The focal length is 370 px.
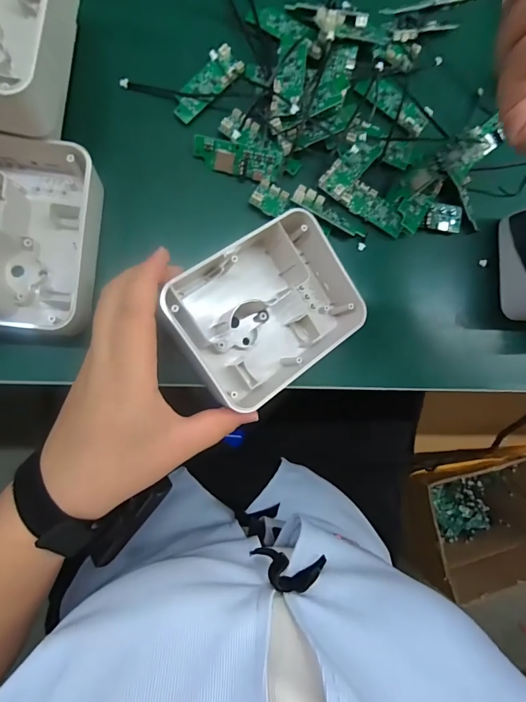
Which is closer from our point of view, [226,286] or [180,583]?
[180,583]

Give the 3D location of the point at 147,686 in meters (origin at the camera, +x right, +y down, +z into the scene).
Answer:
(-0.054, 0.156, 0.174)

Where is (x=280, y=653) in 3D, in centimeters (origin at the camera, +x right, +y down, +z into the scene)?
(0.9, 16.0, 19.8)

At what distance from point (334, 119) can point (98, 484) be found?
0.322 metres

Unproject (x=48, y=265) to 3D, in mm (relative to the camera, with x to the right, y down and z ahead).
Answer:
(-160, -63, 278)

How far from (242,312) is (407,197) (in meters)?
0.181

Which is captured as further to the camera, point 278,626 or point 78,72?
point 78,72

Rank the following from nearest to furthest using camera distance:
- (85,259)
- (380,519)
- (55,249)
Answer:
(85,259) → (55,249) → (380,519)

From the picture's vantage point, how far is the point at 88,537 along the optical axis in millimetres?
228

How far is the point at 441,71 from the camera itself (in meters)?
0.341

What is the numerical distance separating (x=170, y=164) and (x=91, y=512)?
0.865ft

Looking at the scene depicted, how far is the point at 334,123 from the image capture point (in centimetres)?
30.8

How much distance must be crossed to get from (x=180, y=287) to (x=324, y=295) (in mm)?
118

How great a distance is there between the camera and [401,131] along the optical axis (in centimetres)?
33.1

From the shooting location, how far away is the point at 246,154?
0.983 ft

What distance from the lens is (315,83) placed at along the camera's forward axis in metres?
0.301

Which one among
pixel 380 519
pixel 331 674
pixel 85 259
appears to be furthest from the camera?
pixel 380 519

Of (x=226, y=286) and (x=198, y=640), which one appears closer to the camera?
(x=198, y=640)

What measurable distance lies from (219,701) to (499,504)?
3.304 feet

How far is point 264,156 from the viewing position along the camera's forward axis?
0.984 feet

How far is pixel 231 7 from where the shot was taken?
0.308 m

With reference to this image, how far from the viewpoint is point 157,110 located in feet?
0.991

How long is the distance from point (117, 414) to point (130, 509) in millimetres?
89
